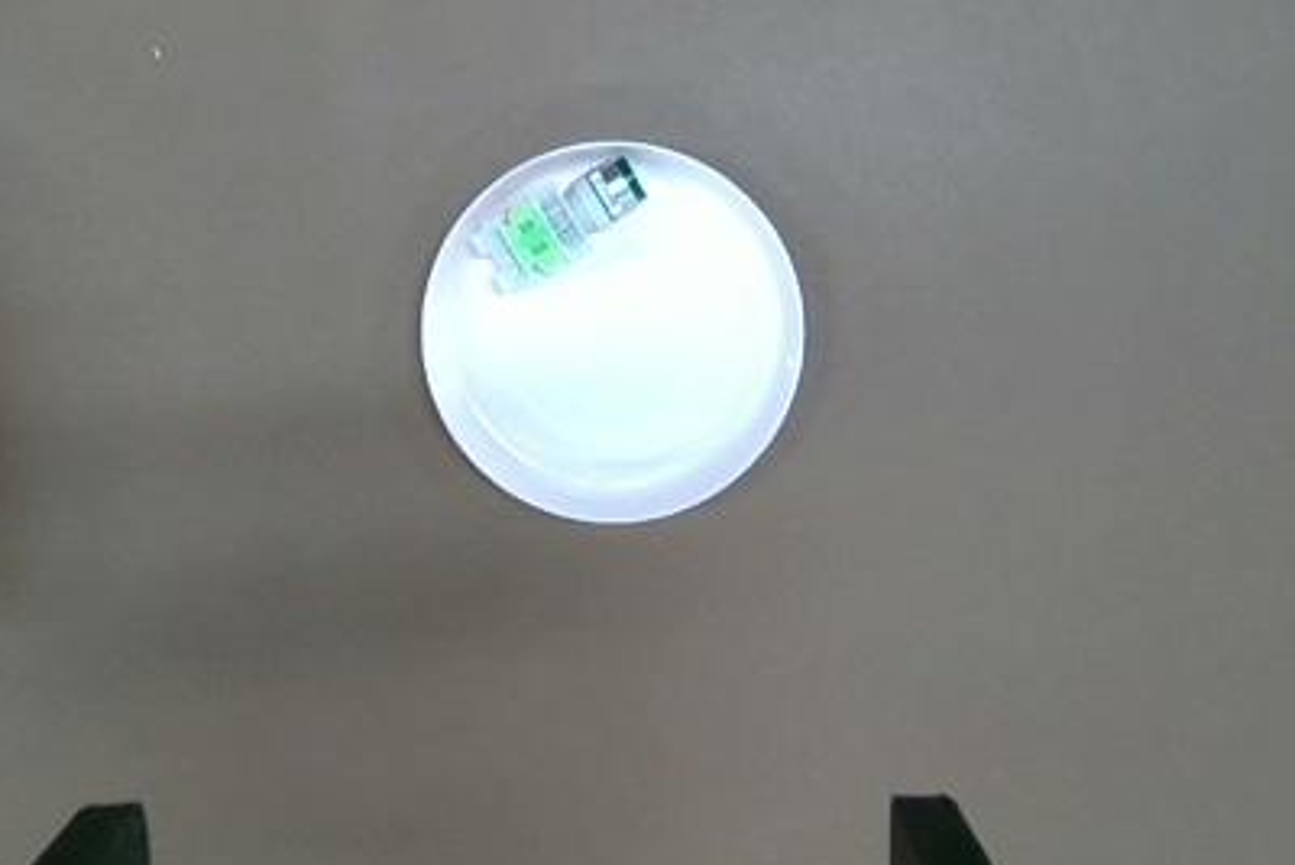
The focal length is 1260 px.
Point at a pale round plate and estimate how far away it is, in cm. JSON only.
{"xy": [613, 393], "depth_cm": 61.9}
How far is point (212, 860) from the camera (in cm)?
65.6
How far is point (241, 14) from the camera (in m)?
0.606
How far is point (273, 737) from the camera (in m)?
0.647
